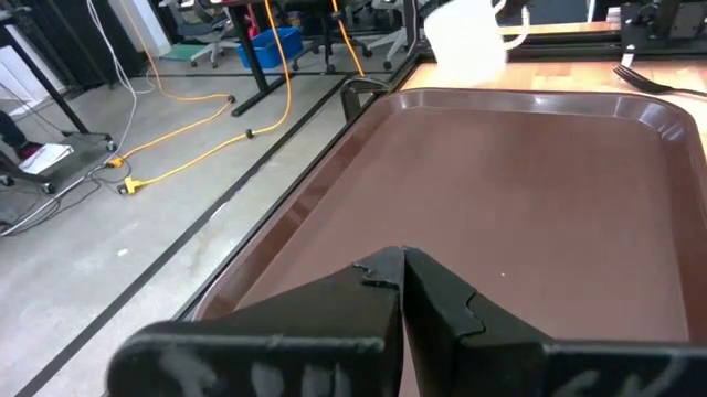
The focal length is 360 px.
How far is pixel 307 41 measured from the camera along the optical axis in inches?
135.13

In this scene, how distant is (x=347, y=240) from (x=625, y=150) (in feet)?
0.98

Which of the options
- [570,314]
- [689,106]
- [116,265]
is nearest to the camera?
[570,314]

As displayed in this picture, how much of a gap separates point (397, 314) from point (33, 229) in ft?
8.91

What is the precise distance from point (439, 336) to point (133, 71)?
15.715 ft

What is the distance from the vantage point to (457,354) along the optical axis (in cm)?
6.0

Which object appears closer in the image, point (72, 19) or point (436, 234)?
point (436, 234)

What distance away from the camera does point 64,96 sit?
368.7 cm

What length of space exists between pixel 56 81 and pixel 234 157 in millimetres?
2729

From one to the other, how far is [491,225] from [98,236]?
2.14m

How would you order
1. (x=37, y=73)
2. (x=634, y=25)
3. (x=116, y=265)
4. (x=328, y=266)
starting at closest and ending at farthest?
(x=328, y=266)
(x=634, y=25)
(x=116, y=265)
(x=37, y=73)

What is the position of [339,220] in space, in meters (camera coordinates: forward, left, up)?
(0.371, 0.018, -0.018)

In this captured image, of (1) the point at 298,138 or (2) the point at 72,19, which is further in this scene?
(2) the point at 72,19

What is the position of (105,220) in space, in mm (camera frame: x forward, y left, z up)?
(1970, 1396, -99)

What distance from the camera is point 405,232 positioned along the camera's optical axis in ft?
1.12

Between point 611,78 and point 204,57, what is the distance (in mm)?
4291

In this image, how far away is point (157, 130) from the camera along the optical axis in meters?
2.77

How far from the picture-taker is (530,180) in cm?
36.1

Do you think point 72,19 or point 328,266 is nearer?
point 328,266

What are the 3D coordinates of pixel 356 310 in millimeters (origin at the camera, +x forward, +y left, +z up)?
(60, 0, -18)

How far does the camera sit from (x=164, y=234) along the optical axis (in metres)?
1.76

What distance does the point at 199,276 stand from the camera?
1503 mm

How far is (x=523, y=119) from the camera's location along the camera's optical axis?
442 millimetres
